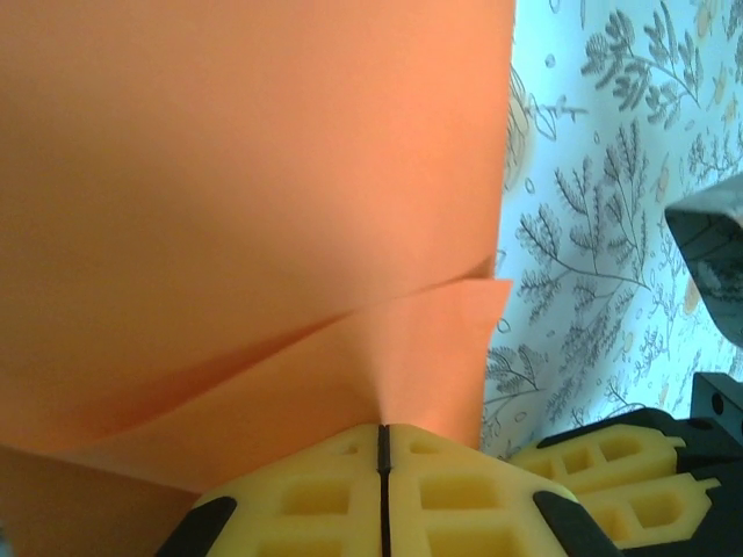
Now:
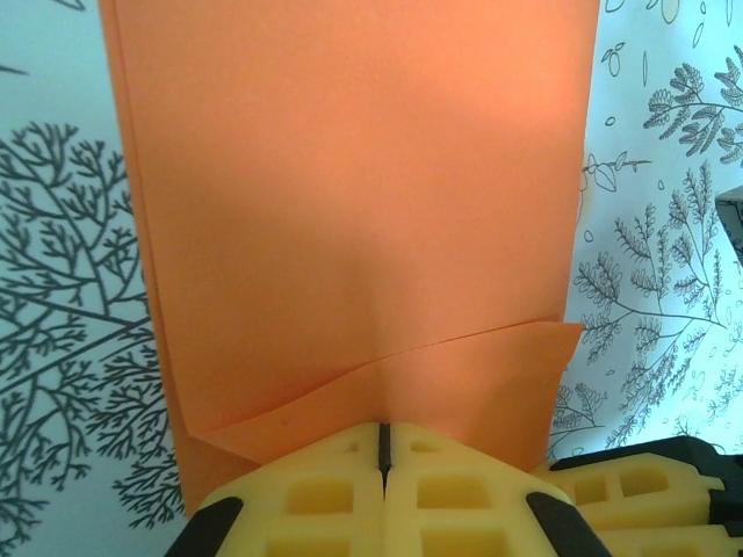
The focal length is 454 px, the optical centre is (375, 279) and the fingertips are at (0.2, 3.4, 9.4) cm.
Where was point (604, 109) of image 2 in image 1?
[546, 47]
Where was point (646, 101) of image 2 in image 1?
[583, 44]
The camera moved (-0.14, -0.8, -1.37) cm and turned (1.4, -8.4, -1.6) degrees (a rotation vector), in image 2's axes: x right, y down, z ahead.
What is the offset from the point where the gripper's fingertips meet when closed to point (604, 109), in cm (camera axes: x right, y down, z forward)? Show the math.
In image 1: (546, 47)
Lens distortion: small
Corrected for the turn = (546, 47) rotated by (-1.4, 8.4, 1.6) degrees = (631, 51)
Shift in y = 51 - 109 = -58 px
Pixels from centre = 51 - 279 = -228 px
Depth = (focal length · move down - pixels from centre · move ahead) / shift = (454 · (-0.8) - (-228) · (-1.37)) / (-58) = (-363.2 - 312.36) / (-58) = -675.56 / (-58) = 11.6 cm
Right of the camera = (x - centre x) · depth / focal length = (604 - 375) · 11.6 / 454 = 5.9 cm
Down from the camera = (y - centre y) · depth / focal length = (109 - 279) · 11.6 / 454 = -4.3 cm
Offset = (right, down, depth) - fingertips = (5.9, -4.3, 11.6) - (0.2, 3.4, 9.4) = (5.7, -7.7, 2.2) cm
Between the fingers? no
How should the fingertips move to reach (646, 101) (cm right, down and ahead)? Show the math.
In image 1: (583, 44)
Lens distortion: small
Corrected for the turn = (583, 44) rotated by (-1.4, 8.4, 1.6) degrees = (674, 46)
Shift in y = 46 - 101 = -55 px
Pixels from centre = 46 - 279 = -233 px
Depth = (focal length · move down - pixels from centre · move ahead) / shift = (454 · (-0.8) - (-233) · (-1.37)) / (-55) = (-363.2 - 319.21) / (-55) = -682.41 / (-55) = 12.4 cm
Right of the camera = (x - centre x) · depth / focal length = (646 - 375) · 12.4 / 454 = 7.4 cm
Down from the camera = (y - centre y) · depth / focal length = (101 - 279) · 12.4 / 454 = -4.9 cm
Offset = (right, down, depth) - fingertips = (7.4, -4.9, 12.4) - (0.2, 3.4, 9.4) = (7.2, -8.3, 3.0) cm
Between the fingers? no
